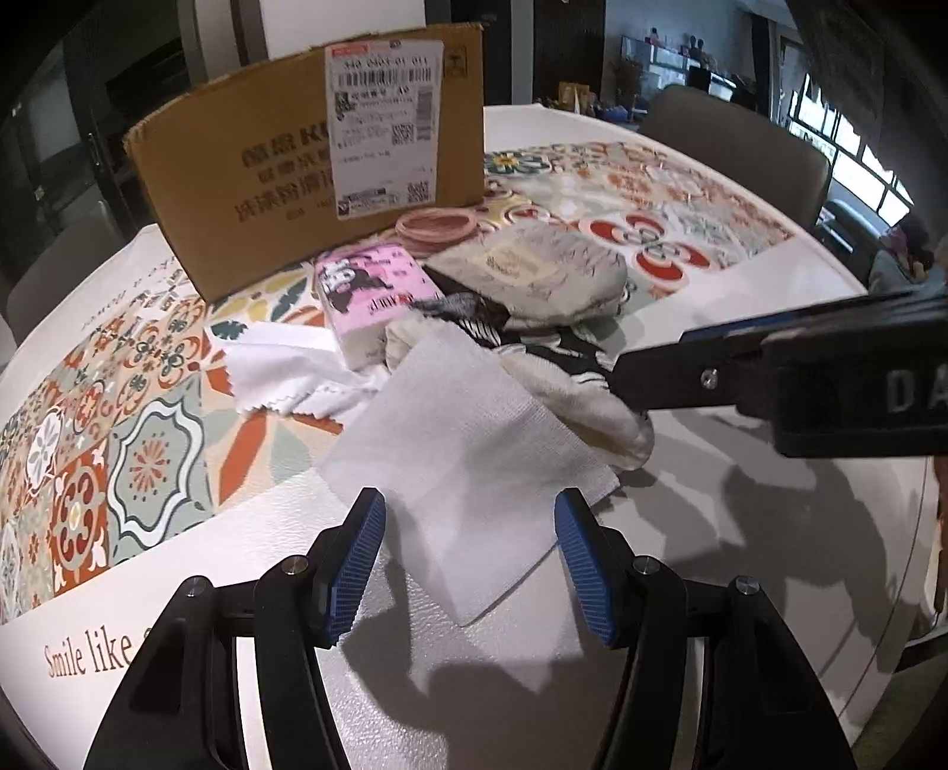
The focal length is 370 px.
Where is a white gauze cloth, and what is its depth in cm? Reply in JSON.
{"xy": [468, 461], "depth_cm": 11.4}
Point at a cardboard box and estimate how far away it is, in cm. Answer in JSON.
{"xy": [231, 161], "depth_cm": 14.3}
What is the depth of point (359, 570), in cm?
8.8
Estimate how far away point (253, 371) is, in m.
0.145
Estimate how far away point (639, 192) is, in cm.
28.7
